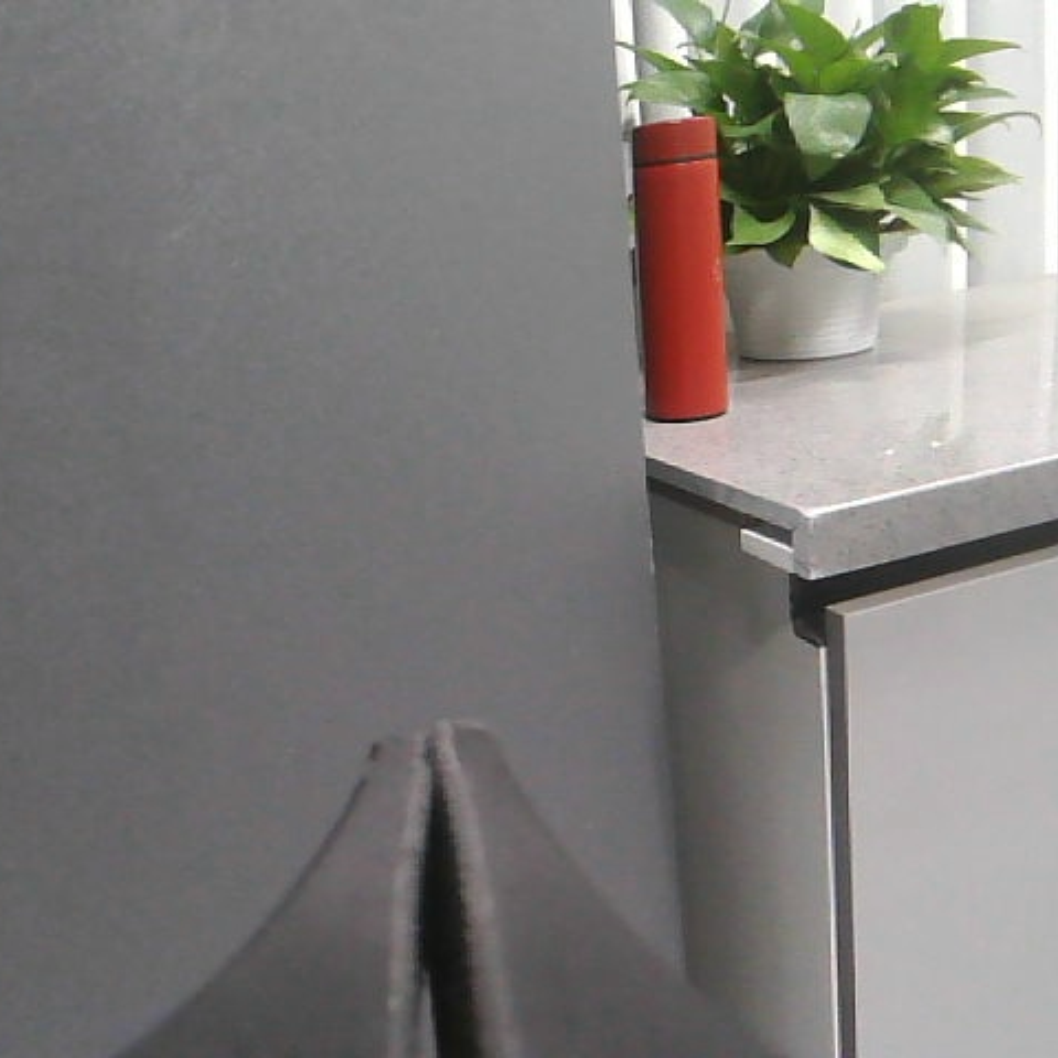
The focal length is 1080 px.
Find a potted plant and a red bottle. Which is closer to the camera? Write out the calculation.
Potted plant: pixel (812, 133), depth ≈ 107.3 cm
Red bottle: pixel (679, 265), depth ≈ 92.5 cm
Comparison: 92.5 < 107.3
Closer: red bottle
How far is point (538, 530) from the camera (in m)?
0.604
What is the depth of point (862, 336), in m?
1.203
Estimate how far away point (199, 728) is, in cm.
52.7
